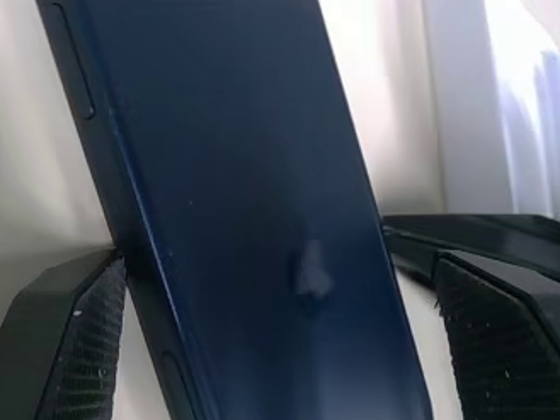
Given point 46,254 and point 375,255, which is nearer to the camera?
point 46,254

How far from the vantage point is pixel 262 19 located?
12.7cm

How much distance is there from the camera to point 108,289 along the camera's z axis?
94mm

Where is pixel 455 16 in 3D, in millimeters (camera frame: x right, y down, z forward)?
(57, -63, 226)

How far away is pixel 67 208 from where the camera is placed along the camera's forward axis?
0.099 metres

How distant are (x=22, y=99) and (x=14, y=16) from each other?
0.49 inches

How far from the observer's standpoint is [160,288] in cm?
9.5

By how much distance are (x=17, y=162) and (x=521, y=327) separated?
6.8cm

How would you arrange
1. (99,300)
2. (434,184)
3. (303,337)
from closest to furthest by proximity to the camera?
1. (99,300)
2. (303,337)
3. (434,184)

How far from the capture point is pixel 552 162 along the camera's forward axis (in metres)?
0.266

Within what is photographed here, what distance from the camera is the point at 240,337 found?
4.12 inches

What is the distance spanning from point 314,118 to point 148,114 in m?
0.050

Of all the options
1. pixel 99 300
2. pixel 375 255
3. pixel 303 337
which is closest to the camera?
pixel 99 300

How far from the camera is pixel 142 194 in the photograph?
3.70 inches

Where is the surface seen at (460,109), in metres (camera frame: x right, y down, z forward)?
(0.058, -0.032, 0.223)

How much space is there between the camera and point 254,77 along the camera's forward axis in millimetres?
125

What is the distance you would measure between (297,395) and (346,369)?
20 millimetres

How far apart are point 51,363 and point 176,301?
0.086 feet

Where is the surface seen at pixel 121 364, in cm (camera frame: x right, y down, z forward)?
(-2.4, 2.3, 9.9)

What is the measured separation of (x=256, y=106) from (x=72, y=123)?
3.7cm

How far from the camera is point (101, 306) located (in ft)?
0.303

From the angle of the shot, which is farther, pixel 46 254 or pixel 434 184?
pixel 434 184

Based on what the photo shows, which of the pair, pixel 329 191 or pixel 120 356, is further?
pixel 329 191
